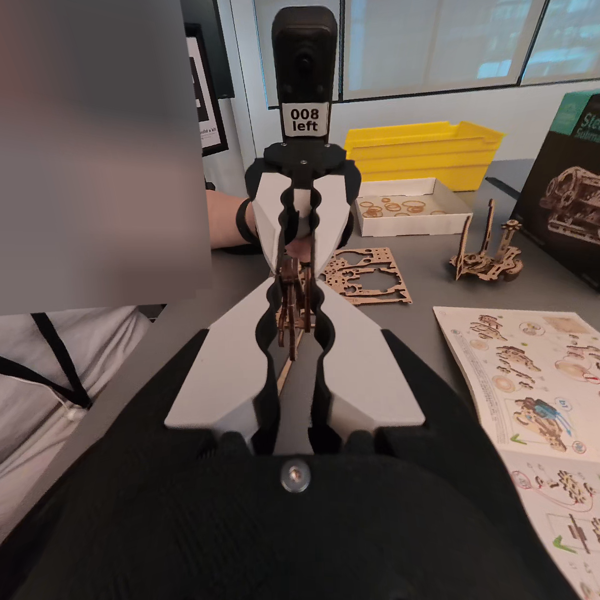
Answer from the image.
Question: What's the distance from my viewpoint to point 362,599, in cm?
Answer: The camera is 3.7 centimetres from point 362,599.

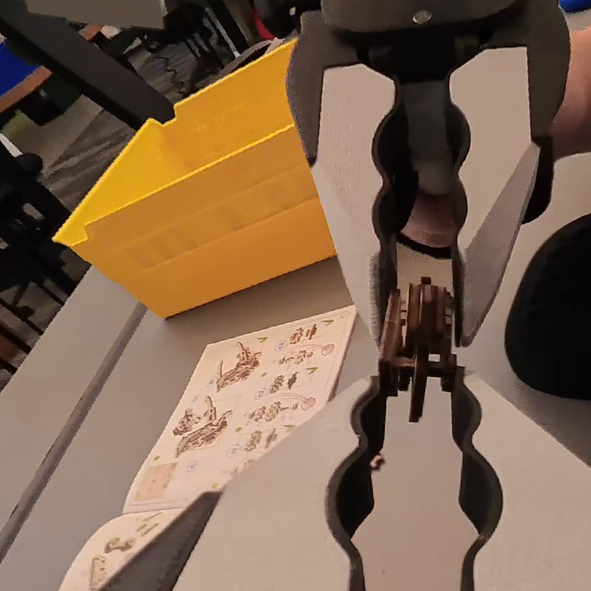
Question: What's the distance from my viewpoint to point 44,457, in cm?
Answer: The camera is 49.7 centimetres from point 44,457.

